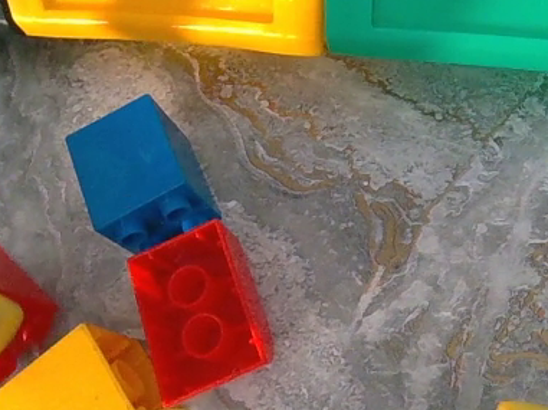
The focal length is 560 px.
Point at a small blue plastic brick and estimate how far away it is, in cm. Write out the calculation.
Position in the image: (147, 194)
Edges: (110, 113), (166, 240)
Apparent size = sqrt((166 - 110)^2 + (240 - 113)^2) = 139 px
True size: about 4.6 cm
Depth = focal length * true size / apparent size = 560 * 4.6 / 139 = 18.5 cm
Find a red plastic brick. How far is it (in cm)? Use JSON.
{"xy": [204, 321], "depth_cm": 16.5}
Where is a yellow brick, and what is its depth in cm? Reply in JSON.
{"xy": [94, 379], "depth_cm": 15.3}
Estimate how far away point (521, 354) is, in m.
0.165
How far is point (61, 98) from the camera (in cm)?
23.4
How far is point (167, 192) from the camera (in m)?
0.171
